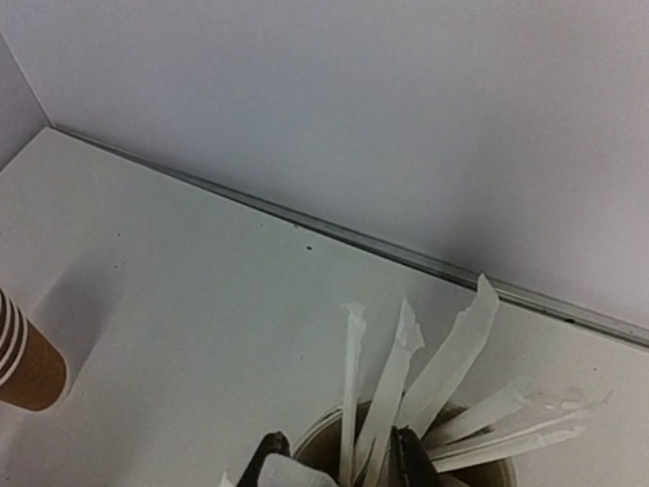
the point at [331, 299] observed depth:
41.3cm.
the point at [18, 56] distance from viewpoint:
52.8cm.
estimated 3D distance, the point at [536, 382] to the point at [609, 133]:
20.8cm.
